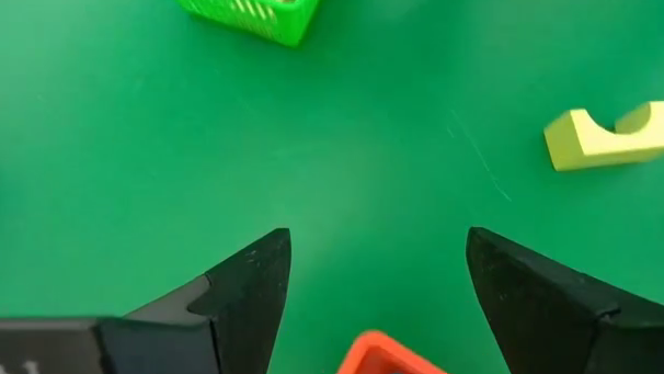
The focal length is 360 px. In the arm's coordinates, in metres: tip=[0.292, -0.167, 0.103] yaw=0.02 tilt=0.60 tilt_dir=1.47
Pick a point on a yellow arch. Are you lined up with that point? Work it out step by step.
Yellow arch: pixel (584, 145)
Going straight down, the gripper lands at: (347, 263)
Gap right in the image ≈ 0.138 m
Gap up in the image ≈ 0.066 m
Image right, in the arm's axes = (cos(yaw), sin(yaw)) = (cos(0.02), sin(0.02)) = (1.000, 0.020)
Image up, in the arm's axes = (-sin(yaw), cos(yaw)) = (-0.020, 1.000)
Move = gap right × image right + gap up × image up = 0.138 × (1.000, 0.020) + 0.066 × (-0.020, 1.000) = (0.137, 0.069) m
Goal = tip + move = (0.292, -0.167) + (0.137, 0.069) = (0.429, -0.098) m
Length of the move = √(0.137² + 0.069²) = 0.153 m
Lined up (within 0.02 m)? 0.153 ≥ 0.02, so no
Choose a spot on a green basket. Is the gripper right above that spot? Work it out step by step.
Green basket: pixel (230, 4)
Going straight down, the gripper lands at: (347, 263)
Gap right in the image ≈ -0.077 m
Gap up in the image ≈ 0.159 m
Image right, in the arm's axes = (cos(yaw), sin(yaw)) = (cos(0.02), sin(0.02)) = (1.000, 0.020)
Image up, in the arm's axes = (-sin(yaw), cos(yaw)) = (-0.020, 1.000)
Move = gap right × image right + gap up × image up = -0.077 × (1.000, 0.020) + 0.159 × (-0.020, 1.000) = (-0.080, 0.157) m
Goal = tip + move = (0.292, -0.167) + (-0.080, 0.157) = (0.212, -0.010) m
Length of the move = √((-0.080)² + 0.157²) = 0.176 m
Lined up (within 0.02 m)? 0.176 ≥ 0.02, so no
